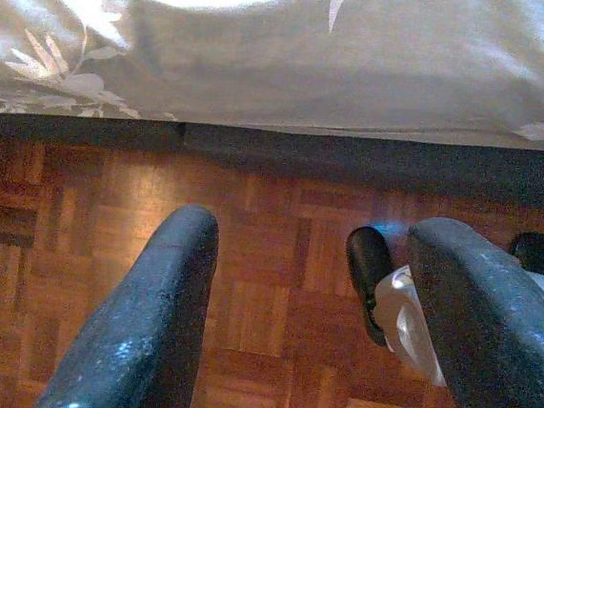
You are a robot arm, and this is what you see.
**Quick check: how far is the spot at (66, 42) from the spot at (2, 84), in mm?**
100 millimeters

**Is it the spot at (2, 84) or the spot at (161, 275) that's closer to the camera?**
the spot at (161, 275)

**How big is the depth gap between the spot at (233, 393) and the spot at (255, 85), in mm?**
400 millimeters

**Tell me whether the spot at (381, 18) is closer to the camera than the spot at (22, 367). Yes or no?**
yes

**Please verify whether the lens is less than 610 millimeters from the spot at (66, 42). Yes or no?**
yes

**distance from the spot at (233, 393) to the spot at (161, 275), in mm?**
723 millimeters

